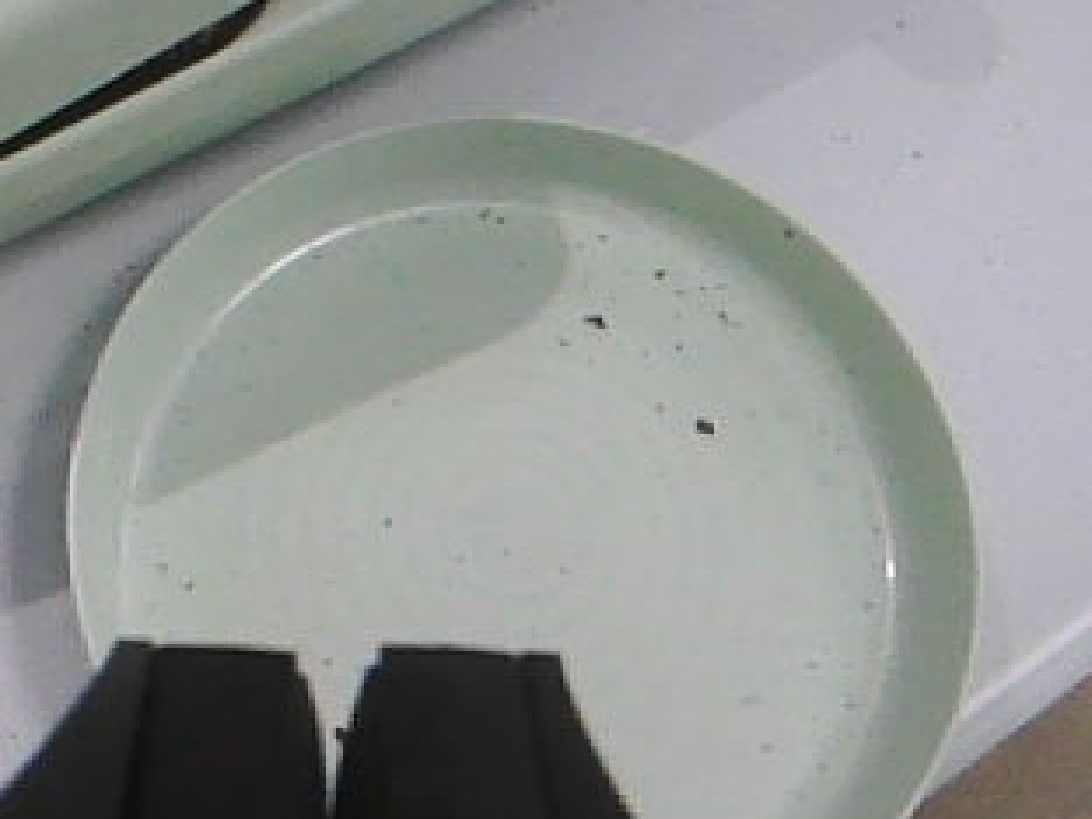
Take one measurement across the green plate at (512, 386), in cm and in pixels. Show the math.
Physical size ≈ 18.4 cm
Opposite edges: (142, 290), (964, 672)
Size in pixels = √((964 − 142)² + (672 − 290)²) = 906 px
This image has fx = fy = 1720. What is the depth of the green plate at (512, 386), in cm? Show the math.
Depth = focal length × physical size / size in pixels = 1720 × 18.4 / 906 = 34.9 cm
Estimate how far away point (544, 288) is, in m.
0.387
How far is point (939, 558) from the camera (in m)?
0.359
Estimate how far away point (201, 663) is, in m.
0.111
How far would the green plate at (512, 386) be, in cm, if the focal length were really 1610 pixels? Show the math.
Depth = focal length × physical size / size in pixels = 1610 × 18.4 / 906 = 32.7 cm
